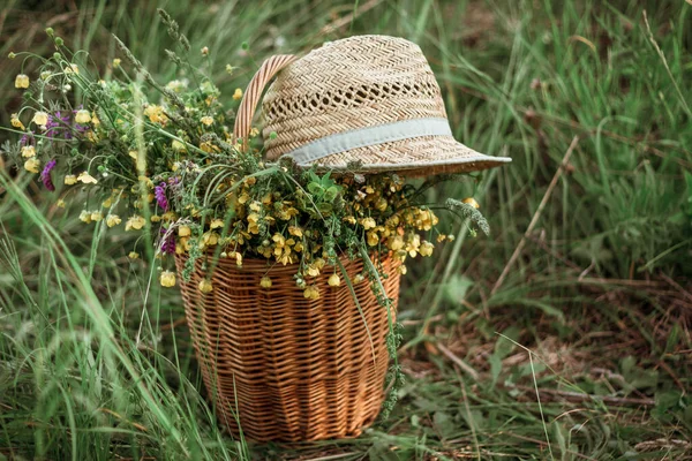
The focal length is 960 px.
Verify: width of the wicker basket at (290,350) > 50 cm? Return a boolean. false
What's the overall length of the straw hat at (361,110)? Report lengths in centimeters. 29 cm
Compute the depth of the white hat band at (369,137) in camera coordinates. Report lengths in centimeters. 101 cm
